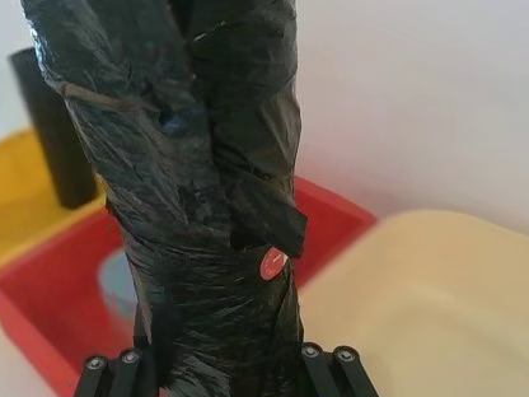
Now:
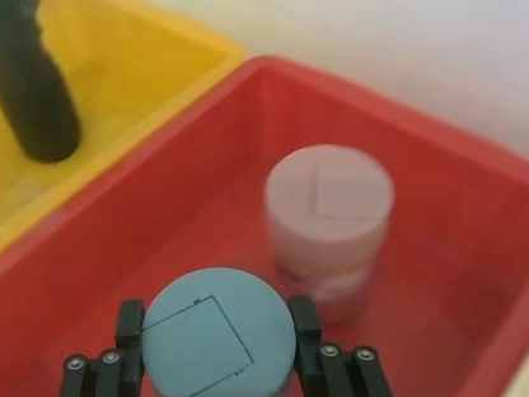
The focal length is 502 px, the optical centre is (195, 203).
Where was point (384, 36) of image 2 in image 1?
[309, 157]
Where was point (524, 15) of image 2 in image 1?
[378, 148]
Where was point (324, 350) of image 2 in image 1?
on the gripper
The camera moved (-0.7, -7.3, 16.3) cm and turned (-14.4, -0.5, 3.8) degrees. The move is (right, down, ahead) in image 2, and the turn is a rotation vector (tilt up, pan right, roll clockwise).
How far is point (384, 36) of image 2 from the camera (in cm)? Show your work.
Same point in image 1: (309, 157)
Lens distortion: small
With the camera's turn undone = (309, 157) rotated by (14.4, 0.5, -3.8) degrees = (313, 15)
Parallax in x = 313 - 384 = -71 px
Pixels from centre = 313 - 195 = 118 px
Depth = (focal length · move right - pixels from centre · move ahead) / parallax = (502 · (-0.7) - 118 · 16.3) / (-71) = (-351.4 - 1923.4) / (-71) = -2274.8 / (-71) = 32.0 cm
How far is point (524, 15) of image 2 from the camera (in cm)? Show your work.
Same point in image 1: (378, 148)
Lens distortion: small
With the camera's turn undone = (378, 148) rotated by (14.4, 0.5, -3.8) degrees = (387, 0)
Parallax in x = 387 - 524 = -137 px
Pixels from centre = 387 - 195 = 192 px
Depth = (focal length · move right - pixels from centre · move ahead) / parallax = (502 · (-0.7) - 192 · 16.3) / (-137) = (-351.4 - 3129.6) / (-137) = -3481 / (-137) = 25.4 cm
